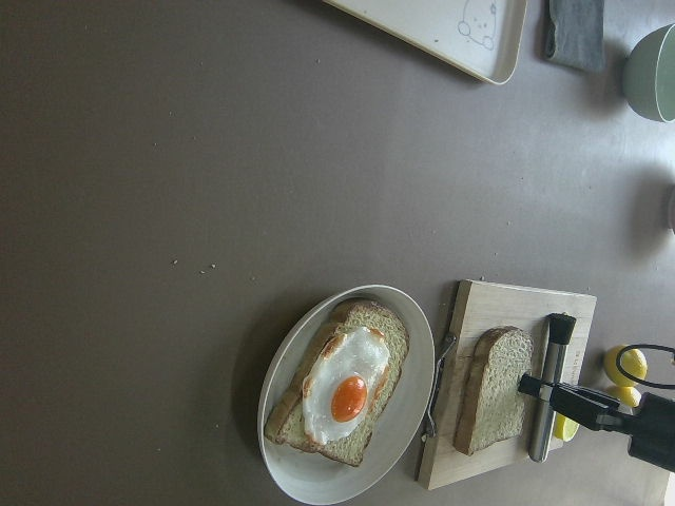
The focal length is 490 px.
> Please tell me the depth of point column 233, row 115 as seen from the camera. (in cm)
Around 34.4 centimeters.
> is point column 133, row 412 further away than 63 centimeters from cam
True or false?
False.
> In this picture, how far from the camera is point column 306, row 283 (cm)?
Around 40.7 centimeters.
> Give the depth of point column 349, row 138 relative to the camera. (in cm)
Around 41.3 centimeters.
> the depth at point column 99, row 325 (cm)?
Around 31.1 centimeters.
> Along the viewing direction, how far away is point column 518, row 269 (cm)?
Around 61.5 centimeters.
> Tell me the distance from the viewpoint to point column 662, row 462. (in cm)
Around 51.1 centimeters.
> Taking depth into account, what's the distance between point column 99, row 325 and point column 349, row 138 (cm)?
Around 23.8 centimeters.
